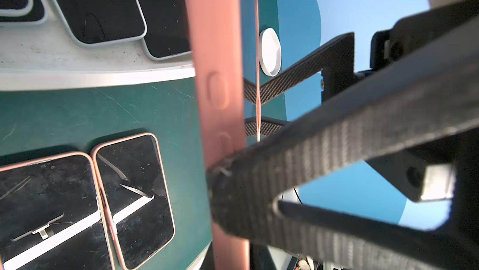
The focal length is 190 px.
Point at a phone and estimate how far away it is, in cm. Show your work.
Pixel: (127, 160)
Edges: (122, 138), (150, 257)
Span in the image = sqrt((150 - 122)^2 + (257 - 138)^2) = 122 px
Real span ≈ 15.5 cm
Depth = focal length * real span / span in the image = 190 * 15.5 / 122 = 24.1 cm
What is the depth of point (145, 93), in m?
0.25
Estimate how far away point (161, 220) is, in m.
0.27
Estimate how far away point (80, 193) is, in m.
0.19
